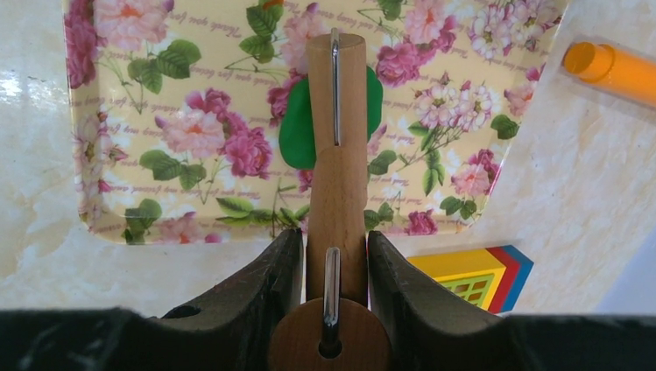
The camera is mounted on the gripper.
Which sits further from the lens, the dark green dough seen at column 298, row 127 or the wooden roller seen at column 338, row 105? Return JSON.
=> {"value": "dark green dough"}
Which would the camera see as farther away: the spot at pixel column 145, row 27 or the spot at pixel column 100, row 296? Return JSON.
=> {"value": "spot at pixel column 100, row 296"}
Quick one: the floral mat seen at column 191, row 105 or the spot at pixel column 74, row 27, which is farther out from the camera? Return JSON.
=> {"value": "floral mat seen at column 191, row 105"}
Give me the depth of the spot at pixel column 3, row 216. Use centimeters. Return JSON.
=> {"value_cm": 21.2}
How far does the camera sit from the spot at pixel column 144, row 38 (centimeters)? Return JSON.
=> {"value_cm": 19.3}
